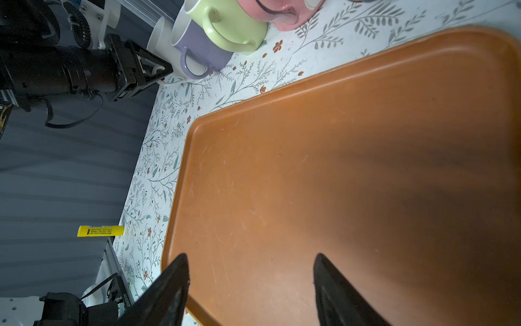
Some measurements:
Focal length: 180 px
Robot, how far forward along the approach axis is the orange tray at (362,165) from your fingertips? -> Roughly 0.068m ahead of the tips.
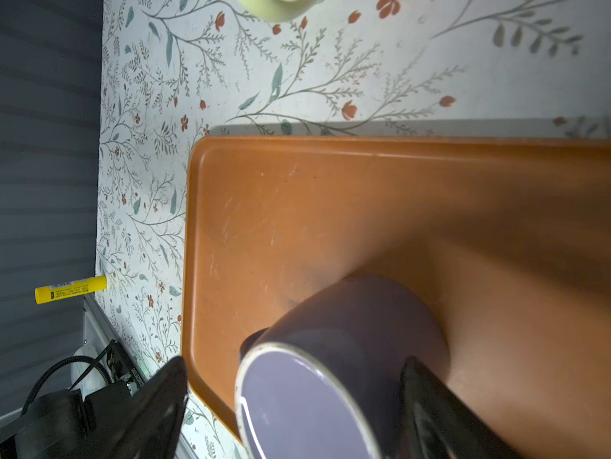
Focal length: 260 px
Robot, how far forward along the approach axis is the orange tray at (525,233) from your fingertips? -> Roughly 0.043m ahead of the tips.
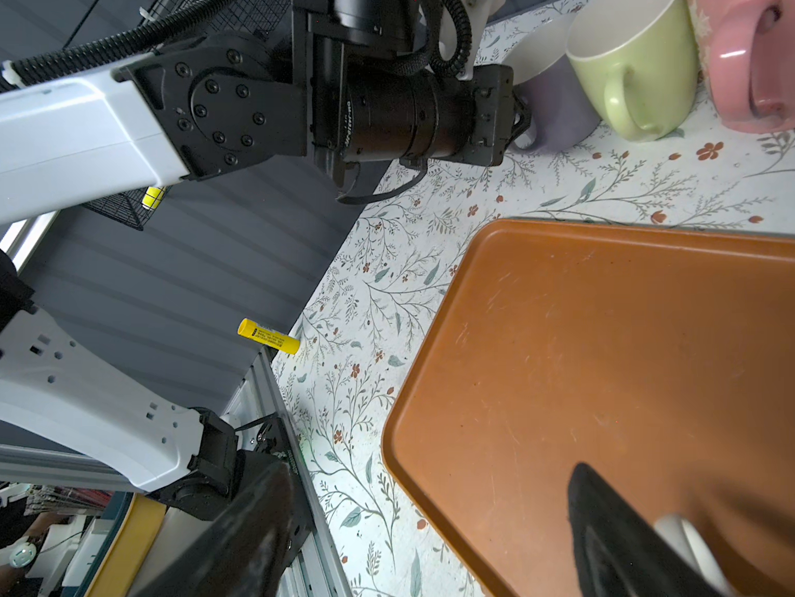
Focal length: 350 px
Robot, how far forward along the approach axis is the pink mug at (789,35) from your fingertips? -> Roughly 0.162m ahead of the tips.
